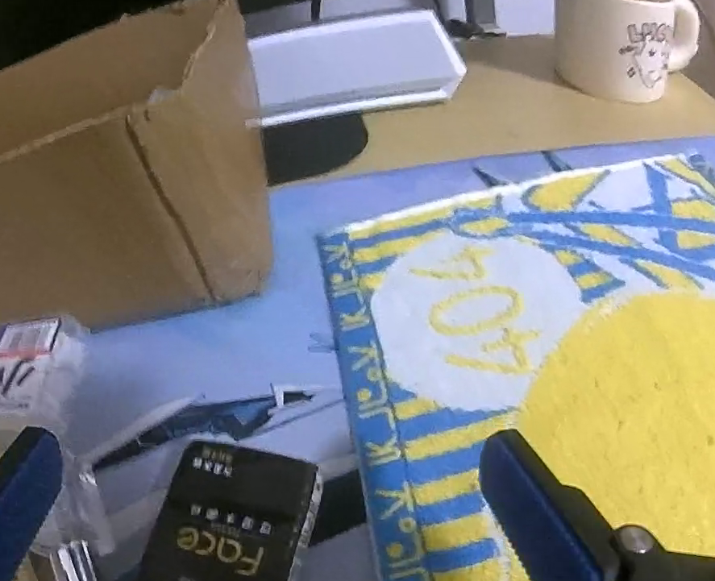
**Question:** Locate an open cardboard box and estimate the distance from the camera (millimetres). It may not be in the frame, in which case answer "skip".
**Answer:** x=80, y=206, 156 mm

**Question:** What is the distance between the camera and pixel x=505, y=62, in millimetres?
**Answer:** 366 mm

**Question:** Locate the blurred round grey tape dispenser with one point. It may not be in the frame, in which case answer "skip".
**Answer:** skip

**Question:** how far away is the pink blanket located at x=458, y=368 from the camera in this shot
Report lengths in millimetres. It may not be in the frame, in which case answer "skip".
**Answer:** skip

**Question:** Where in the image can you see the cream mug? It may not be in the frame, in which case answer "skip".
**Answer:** x=619, y=36

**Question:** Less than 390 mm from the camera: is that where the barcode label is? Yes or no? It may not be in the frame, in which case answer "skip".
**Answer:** Yes

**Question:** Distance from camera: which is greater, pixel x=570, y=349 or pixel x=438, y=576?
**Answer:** Pixel x=570, y=349

